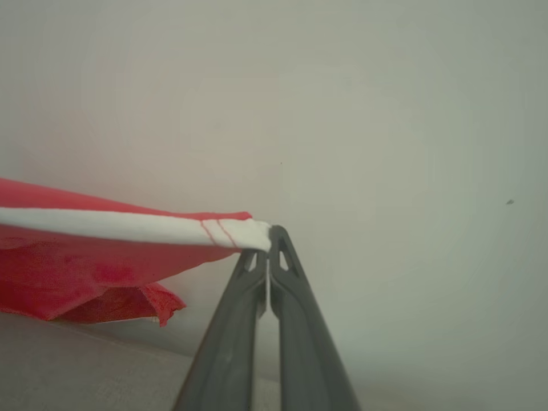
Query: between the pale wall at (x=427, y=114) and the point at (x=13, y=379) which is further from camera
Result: the pale wall at (x=427, y=114)
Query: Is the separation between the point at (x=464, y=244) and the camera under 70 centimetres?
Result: yes
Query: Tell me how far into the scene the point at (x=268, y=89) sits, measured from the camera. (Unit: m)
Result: 0.255 metres
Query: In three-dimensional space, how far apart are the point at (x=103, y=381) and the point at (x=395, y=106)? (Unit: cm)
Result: 32.4 centimetres
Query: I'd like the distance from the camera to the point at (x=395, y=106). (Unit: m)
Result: 0.247 metres
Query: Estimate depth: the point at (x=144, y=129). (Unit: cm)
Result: 28.4 centimetres
